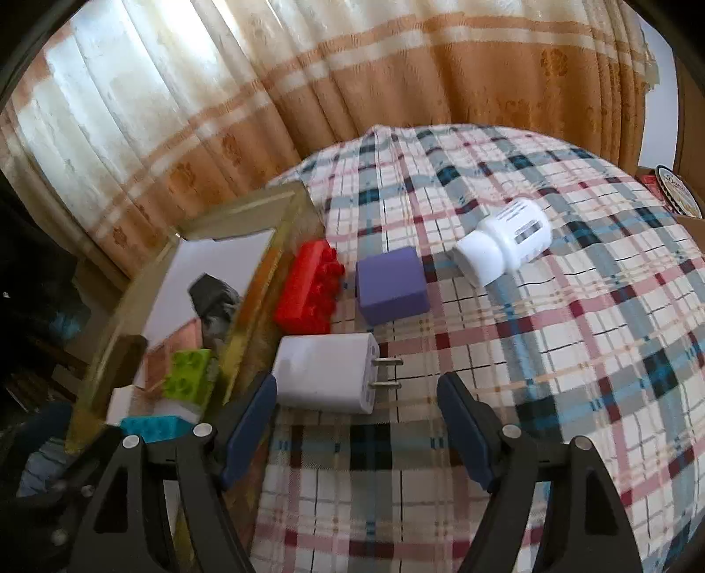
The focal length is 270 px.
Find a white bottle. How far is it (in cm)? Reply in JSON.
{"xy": [507, 243], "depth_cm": 12.3}
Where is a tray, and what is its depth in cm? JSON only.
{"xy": [247, 212], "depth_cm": 24.8}
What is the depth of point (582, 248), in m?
0.13
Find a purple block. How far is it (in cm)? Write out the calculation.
Location: (390, 287)
Endpoints: (355, 295), (426, 277)
Apparent span = √((426 − 355)² + (295 − 277)²) = 73 px
Physical span ≈ 4.0 cm
Distance = focal length × physical span ÷ apparent span = 270 × 4.0 ÷ 73 = 14.8 cm
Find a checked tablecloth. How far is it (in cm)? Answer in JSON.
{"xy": [573, 353], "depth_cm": 10.3}
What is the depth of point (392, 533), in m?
0.09
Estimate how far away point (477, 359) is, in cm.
12.4
